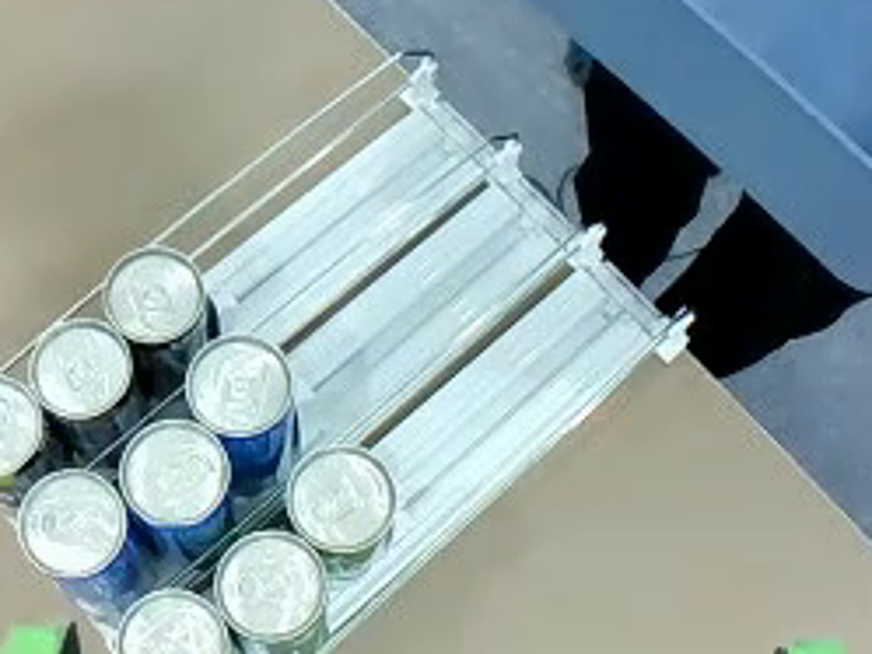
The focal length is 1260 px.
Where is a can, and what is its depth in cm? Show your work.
Location: (341, 484)
Endpoints: (302, 460), (381, 539)
Apparent size = √((381 − 302)² + (539 − 460)²) = 112 px
Actual size ≈ 5.2 cm
Depth = focal length × actual size ÷ apparent size = 1260 × 5.2 ÷ 112 = 58.5 cm
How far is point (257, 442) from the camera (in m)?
0.60
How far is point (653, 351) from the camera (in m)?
0.76
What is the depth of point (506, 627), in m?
0.70
